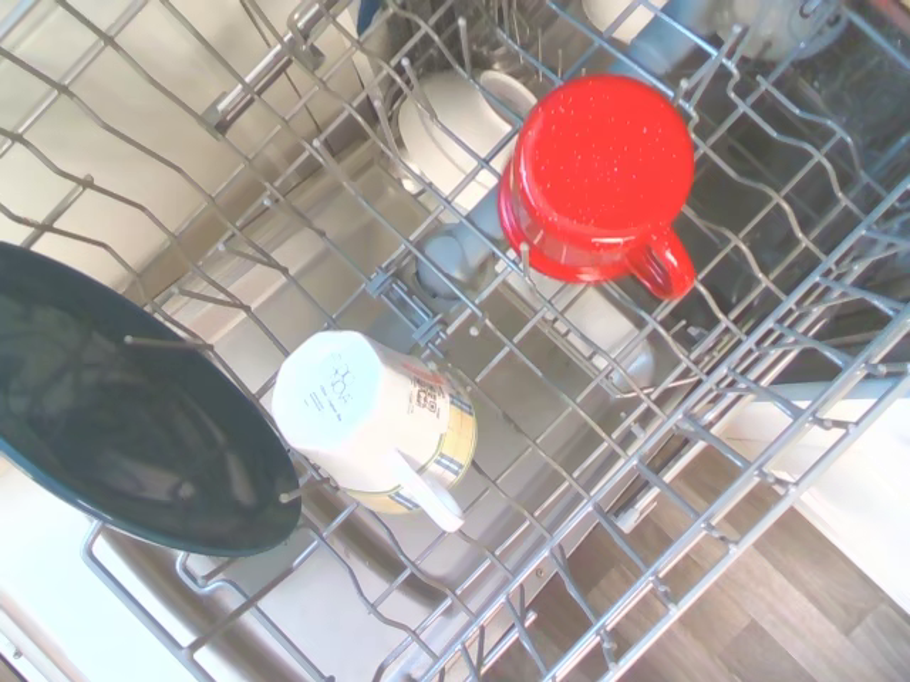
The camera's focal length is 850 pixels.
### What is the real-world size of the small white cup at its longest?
0.105m

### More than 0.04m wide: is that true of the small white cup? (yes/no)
Yes

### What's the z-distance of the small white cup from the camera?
0.376m

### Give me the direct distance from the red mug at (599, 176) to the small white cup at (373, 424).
0.148m

